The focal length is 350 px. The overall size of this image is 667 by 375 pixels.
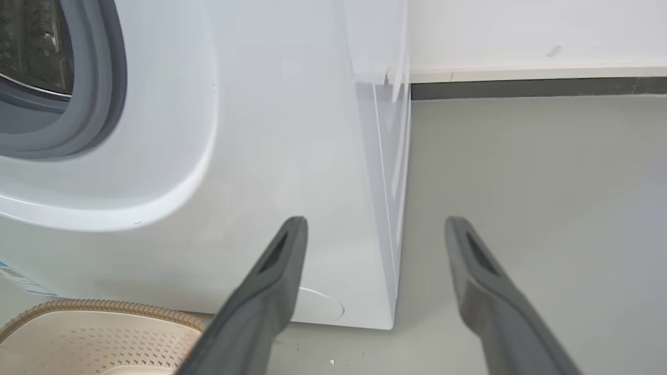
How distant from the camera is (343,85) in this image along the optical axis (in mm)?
199

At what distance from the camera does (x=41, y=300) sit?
2.046ft

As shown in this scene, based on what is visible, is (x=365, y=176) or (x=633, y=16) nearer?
(x=365, y=176)

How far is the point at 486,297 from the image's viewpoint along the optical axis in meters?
0.078

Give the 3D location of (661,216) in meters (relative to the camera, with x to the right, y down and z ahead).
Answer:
(0.524, 0.045, 0.497)

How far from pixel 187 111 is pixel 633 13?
0.808m

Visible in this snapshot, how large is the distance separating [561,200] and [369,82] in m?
0.497

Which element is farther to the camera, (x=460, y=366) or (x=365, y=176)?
(x=460, y=366)

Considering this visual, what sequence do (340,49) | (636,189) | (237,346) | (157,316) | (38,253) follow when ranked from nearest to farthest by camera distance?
(237,346)
(340,49)
(157,316)
(38,253)
(636,189)

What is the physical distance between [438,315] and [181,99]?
407 mm

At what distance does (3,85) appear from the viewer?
1.291 feet

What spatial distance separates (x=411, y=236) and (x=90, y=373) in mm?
503

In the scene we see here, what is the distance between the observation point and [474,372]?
1.342 feet

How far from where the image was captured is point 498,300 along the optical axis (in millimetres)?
75

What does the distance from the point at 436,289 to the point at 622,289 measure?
25.8cm

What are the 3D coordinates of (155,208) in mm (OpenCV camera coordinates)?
(-165, 19, 342)

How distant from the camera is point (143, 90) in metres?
0.258

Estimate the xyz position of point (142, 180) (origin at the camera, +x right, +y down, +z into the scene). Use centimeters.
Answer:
(-17.2, -0.6, 33.4)

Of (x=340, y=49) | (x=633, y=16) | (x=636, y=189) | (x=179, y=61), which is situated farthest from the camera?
(x=633, y=16)

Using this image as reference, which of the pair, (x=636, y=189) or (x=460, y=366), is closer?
(x=460, y=366)

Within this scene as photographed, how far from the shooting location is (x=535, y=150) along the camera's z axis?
657mm

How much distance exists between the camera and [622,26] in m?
0.631

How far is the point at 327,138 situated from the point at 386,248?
0.552 ft
